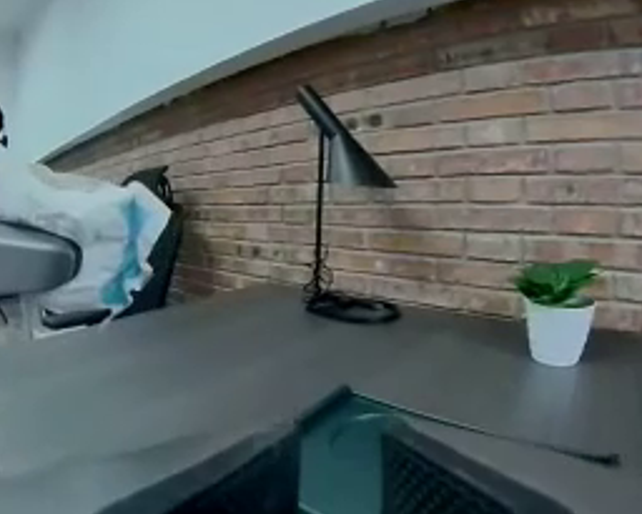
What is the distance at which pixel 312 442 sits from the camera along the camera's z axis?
0.989 feet

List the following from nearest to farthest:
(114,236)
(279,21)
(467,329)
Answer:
(114,236) < (467,329) < (279,21)

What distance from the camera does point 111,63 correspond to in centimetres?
159.4

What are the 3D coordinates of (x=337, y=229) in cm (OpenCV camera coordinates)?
(4.4, -7.4, 101.9)

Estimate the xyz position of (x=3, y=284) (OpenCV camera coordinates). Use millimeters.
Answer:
(-140, 14, 141)

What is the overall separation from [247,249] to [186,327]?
0.52 metres

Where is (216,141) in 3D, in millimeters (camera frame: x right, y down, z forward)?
(-380, -416, 1312)

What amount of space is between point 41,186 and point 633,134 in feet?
2.71

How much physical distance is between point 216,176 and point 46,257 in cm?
125.1

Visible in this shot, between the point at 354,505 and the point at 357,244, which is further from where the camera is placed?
the point at 357,244

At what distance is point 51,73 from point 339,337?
3.13 meters

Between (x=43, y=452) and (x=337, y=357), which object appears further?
(x=337, y=357)

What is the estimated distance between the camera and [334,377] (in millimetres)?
566

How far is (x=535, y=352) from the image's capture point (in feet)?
1.83

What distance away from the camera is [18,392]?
0.48 metres

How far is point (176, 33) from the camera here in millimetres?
1193

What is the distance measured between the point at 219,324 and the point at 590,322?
708 mm

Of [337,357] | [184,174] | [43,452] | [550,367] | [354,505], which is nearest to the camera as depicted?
[354,505]

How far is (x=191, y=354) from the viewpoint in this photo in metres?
0.66

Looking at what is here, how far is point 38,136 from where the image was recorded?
2782mm

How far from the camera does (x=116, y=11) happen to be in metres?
1.52

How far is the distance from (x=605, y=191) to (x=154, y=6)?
165.2 cm

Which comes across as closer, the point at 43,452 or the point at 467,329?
the point at 43,452
